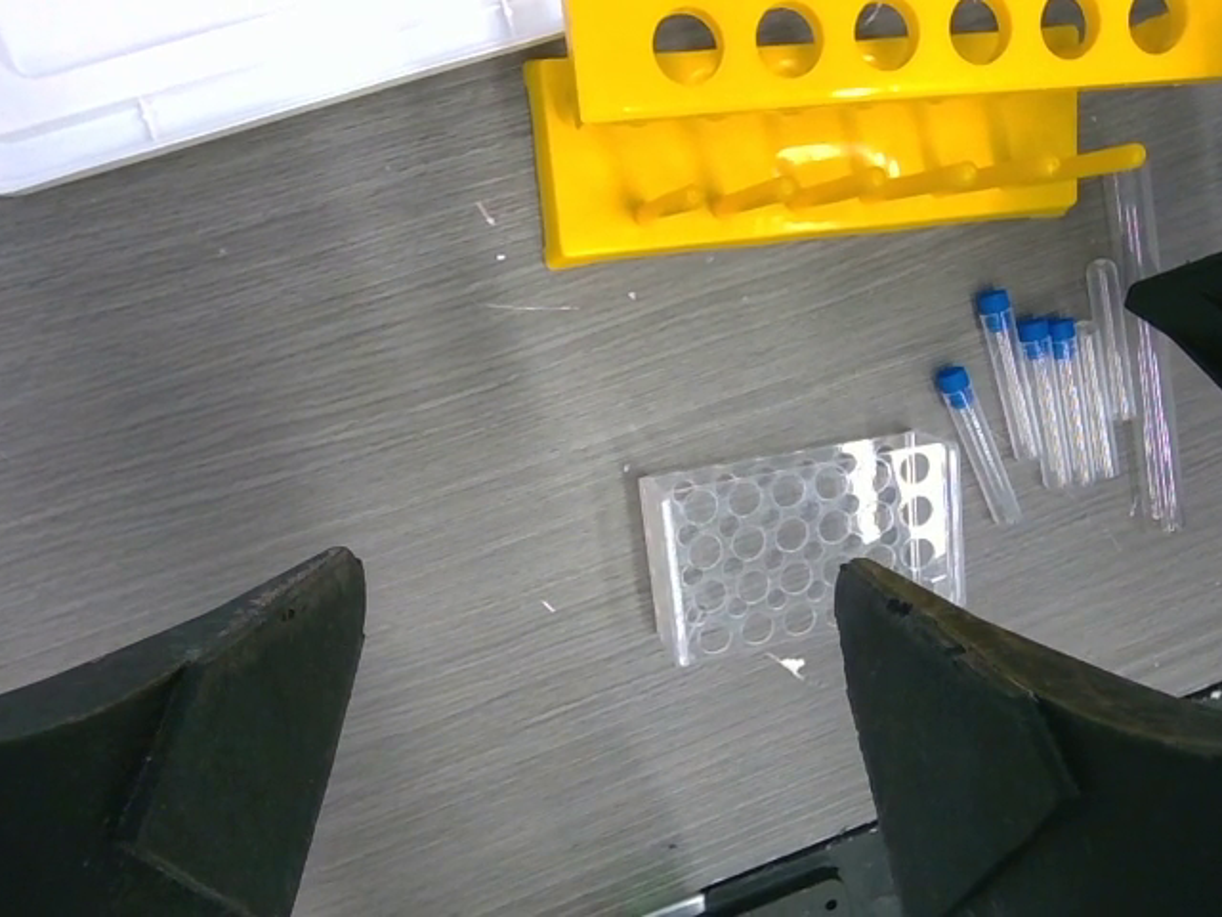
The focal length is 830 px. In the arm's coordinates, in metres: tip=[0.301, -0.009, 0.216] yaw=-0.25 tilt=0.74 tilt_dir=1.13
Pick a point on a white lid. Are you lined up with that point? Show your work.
White lid: pixel (23, 94)
Where the gripper would land, going straight down: (521, 433)
Error right in the picture ~ -0.171 m
Error up in the picture ~ 0.123 m
Picture right, in the arm's axes = (cos(yaw), sin(yaw)) = (cos(-0.25), sin(-0.25)) = (0.969, -0.247)
Picture up, in the arm's axes = (-sin(yaw), cos(yaw)) = (0.247, 0.969)
Move = error right * picture right + error up * picture up = -0.171 * (0.969, -0.247) + 0.123 * (0.247, 0.969) = (-0.135, 0.161) m
Target = tip + move = (0.301, -0.009) + (-0.135, 0.161) = (0.166, 0.152) m
Distance to move = sqrt((-0.135)**2 + 0.161**2) = 0.210 m
Lined up (within 0.02 m)? 0.210 >= 0.02, so no
